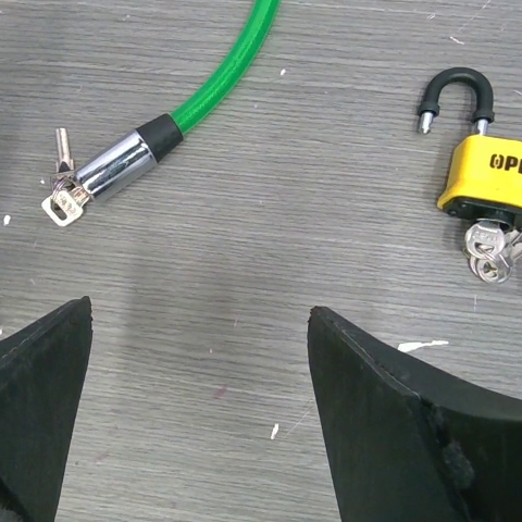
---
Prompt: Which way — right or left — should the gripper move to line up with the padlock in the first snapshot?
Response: Right.

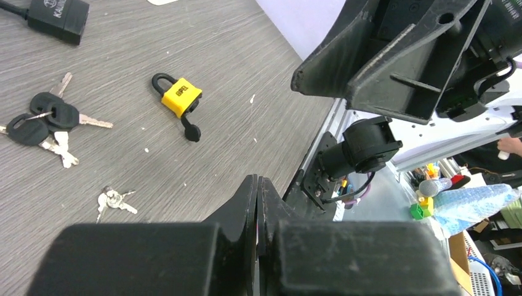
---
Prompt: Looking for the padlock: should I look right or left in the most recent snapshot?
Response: Left.

